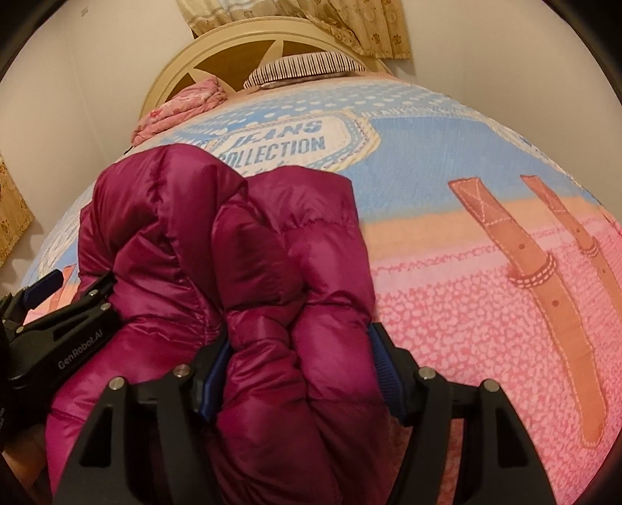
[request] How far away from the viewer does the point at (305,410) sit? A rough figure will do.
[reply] 3 inches
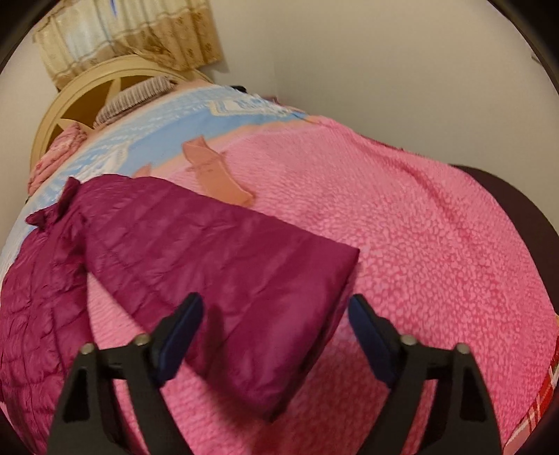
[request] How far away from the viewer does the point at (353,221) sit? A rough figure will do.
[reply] 8 inches
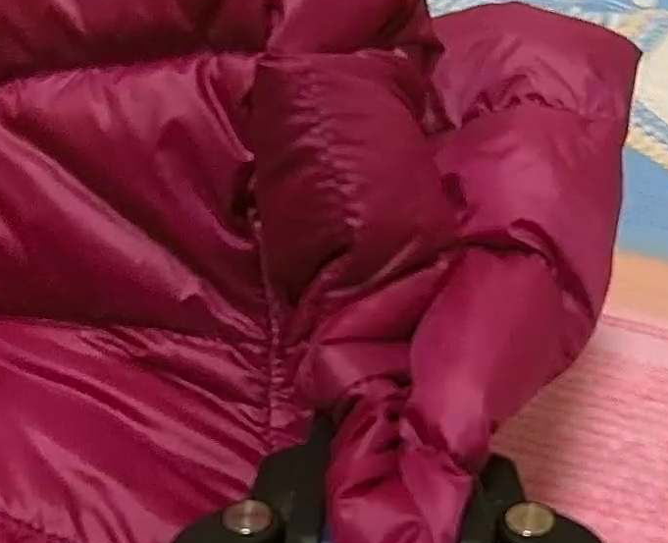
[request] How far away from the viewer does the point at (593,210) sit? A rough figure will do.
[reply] 5 inches
